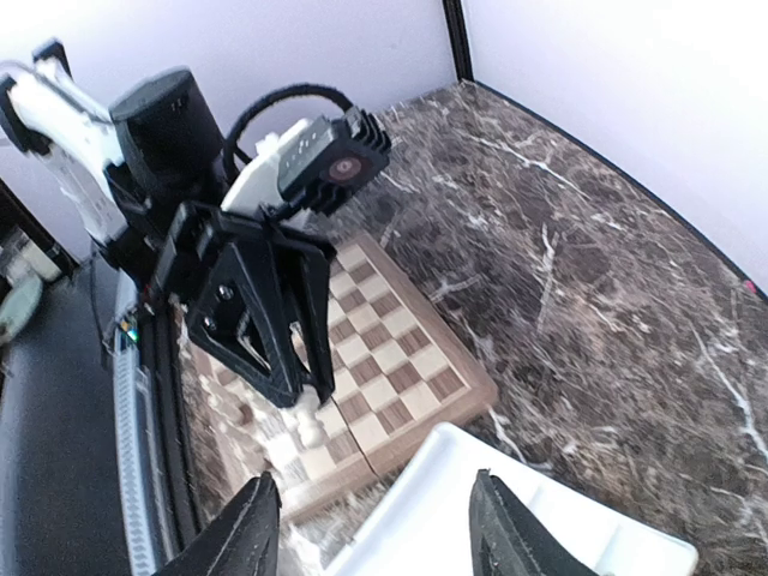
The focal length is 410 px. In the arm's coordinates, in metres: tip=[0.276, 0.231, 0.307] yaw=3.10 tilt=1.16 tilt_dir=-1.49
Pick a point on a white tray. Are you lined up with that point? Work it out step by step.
White tray: at (414, 534)
Where the gripper would land if lowered straight down: (461, 551)
Error right in the image ≈ -0.042 m
Error up in the image ≈ 0.020 m
Image right, in the arm's axes = (cos(yaw), sin(yaw)) = (cos(3.10), sin(3.10)) = (-0.999, 0.042)
Image up, in the arm's axes = (-sin(yaw), cos(yaw)) = (-0.042, -0.999)
Move = error right × image right + error up × image up = -0.042 × (-0.999, 0.042) + 0.020 × (-0.042, -0.999) = (0.041, -0.022) m
Target = tip + move = (0.276, 0.231) + (0.041, -0.022) = (0.317, 0.209) m
Distance to move = √(0.041² + (-0.022)²) = 0.047 m
Lined up (within 0.02 m)? 0.047 ≥ 0.02, so no
